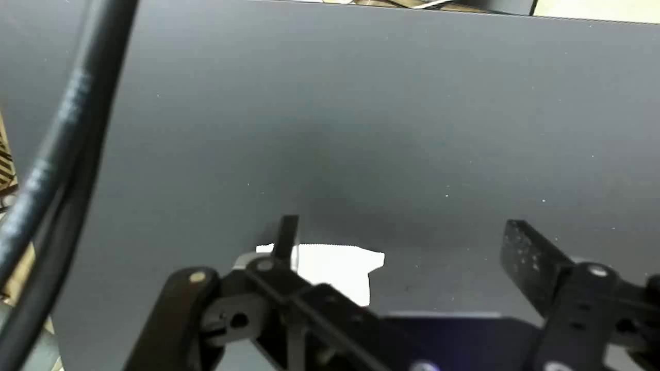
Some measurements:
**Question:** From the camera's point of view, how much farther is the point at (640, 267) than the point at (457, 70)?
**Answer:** 70 millimeters

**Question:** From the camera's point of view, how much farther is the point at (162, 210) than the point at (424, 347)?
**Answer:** 443 millimeters

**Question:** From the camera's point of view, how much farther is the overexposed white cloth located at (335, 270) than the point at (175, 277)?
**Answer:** 428 millimeters

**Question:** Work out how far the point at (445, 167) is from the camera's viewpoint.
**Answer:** 473 millimeters

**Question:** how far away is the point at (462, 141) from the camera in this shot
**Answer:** 461 millimeters

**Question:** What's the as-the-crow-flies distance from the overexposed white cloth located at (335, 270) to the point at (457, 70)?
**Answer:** 304 millimeters

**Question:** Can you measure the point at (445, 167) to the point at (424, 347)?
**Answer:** 421 millimeters

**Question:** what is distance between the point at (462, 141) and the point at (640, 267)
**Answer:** 302 millimeters

